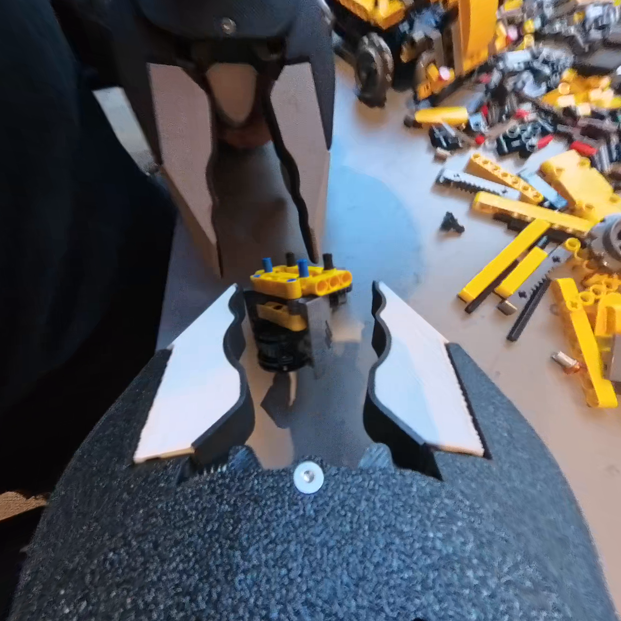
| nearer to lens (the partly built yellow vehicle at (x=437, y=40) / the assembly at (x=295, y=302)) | assembly |
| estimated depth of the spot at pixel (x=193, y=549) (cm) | 4.2 |
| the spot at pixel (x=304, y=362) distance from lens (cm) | 13.1 |
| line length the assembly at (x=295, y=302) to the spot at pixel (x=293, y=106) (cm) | 10.5 |
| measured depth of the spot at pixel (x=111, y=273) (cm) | 18.9 |
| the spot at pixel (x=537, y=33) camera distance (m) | 0.225 |
